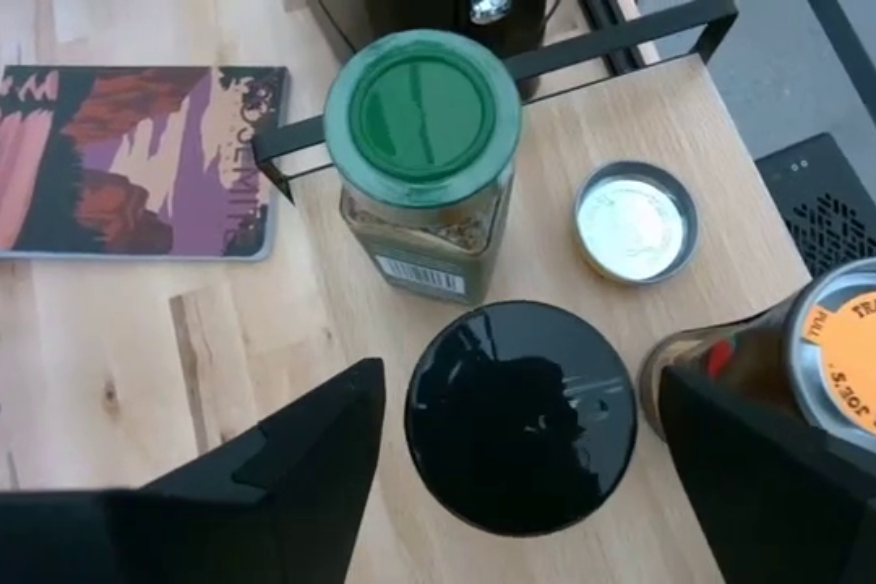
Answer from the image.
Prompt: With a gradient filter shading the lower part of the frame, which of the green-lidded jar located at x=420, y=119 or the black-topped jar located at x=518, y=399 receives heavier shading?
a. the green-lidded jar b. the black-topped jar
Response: b. the black-topped jar

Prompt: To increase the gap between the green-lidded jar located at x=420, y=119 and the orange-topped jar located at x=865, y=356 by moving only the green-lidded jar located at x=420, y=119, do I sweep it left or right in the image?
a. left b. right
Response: a. left

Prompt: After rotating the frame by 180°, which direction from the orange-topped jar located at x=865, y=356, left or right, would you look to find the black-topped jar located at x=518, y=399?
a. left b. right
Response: b. right

